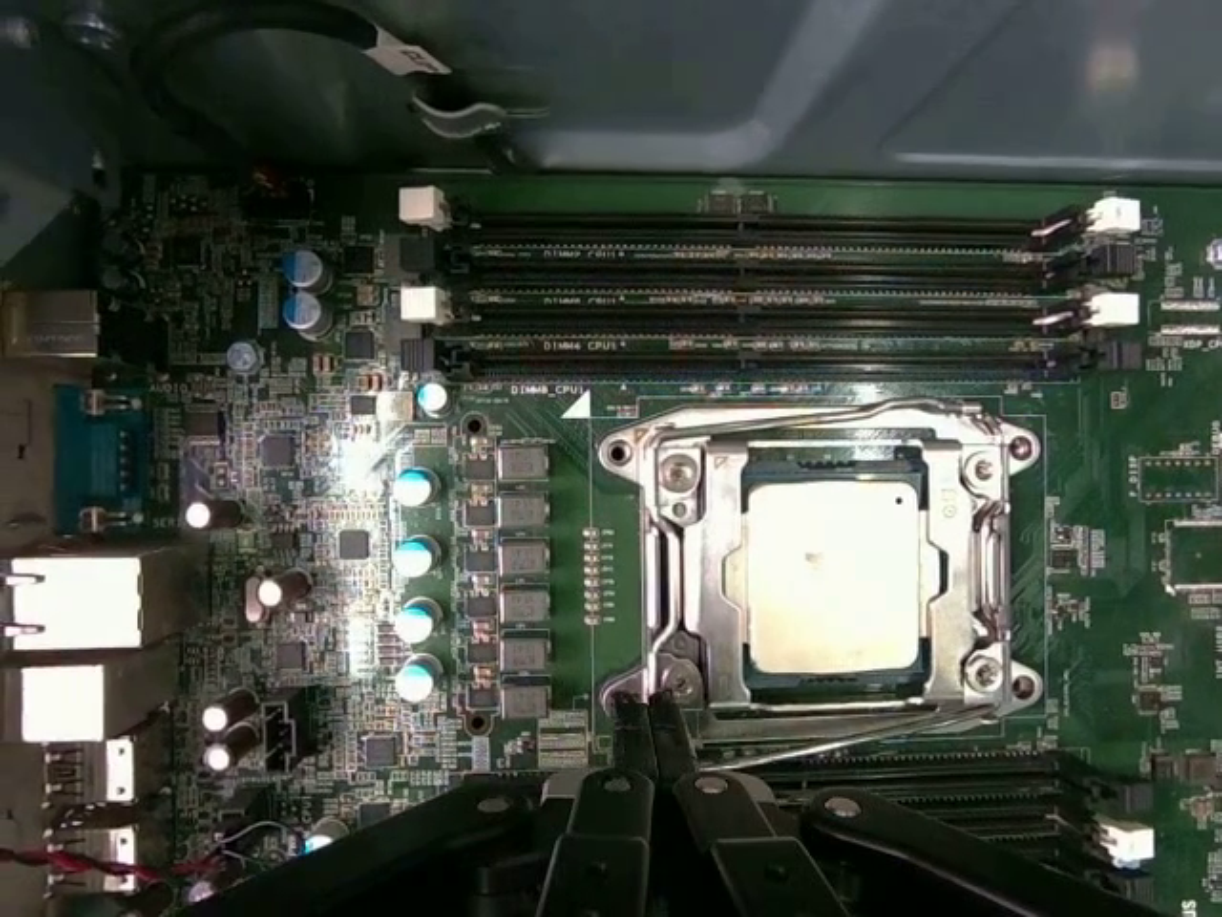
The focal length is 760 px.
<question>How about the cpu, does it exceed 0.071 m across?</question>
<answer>nope</answer>
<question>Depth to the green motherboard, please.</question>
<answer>0.169 m</answer>
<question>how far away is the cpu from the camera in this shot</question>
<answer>0.168 m</answer>
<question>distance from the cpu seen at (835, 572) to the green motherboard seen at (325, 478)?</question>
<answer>0.115 m</answer>
